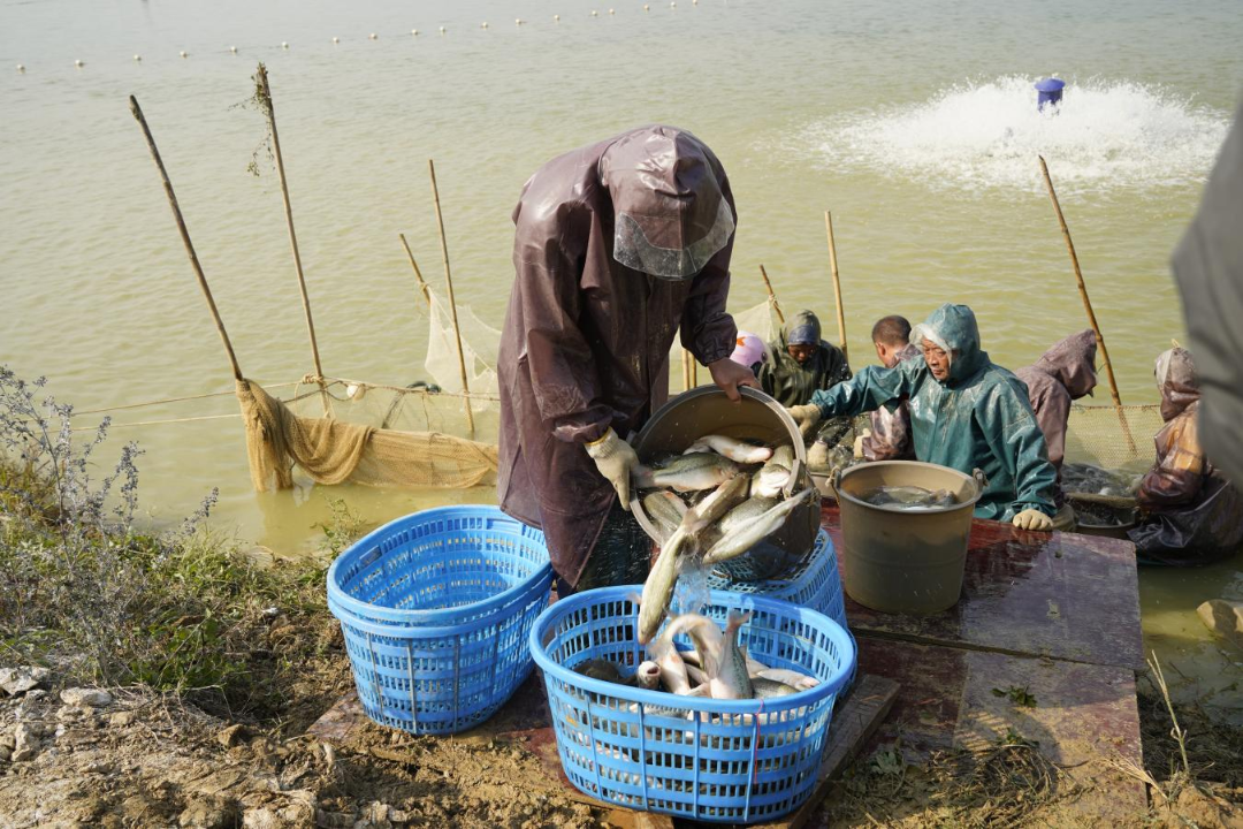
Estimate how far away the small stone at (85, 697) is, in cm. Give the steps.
Opposite edges: (60, 696), (112, 697)
Actual size ≈ 17.6 cm
Apparent size = √((112 - 60)² + (697 - 696)²) = 52 px
Focal length ≈ 1030 px
Depth = focal length × actual size / apparent size = 1030 × 17.6 / 52 = 348.6 cm
